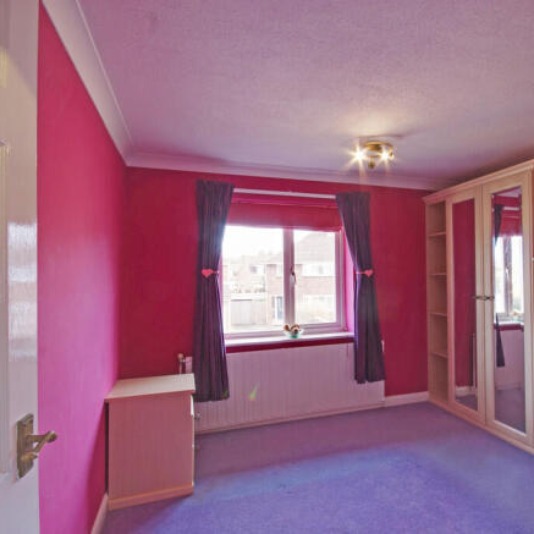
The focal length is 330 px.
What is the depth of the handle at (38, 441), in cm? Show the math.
Endpoints: (56, 432), (17, 477)
Actual span ≈ 12.7 cm
Apparent span = √((56 − 17)² + (477 − 432)²) = 60 px
Distance from the camera = focal length × actual span / apparent span = 330 × 12.7 / 60 = 69.8 cm
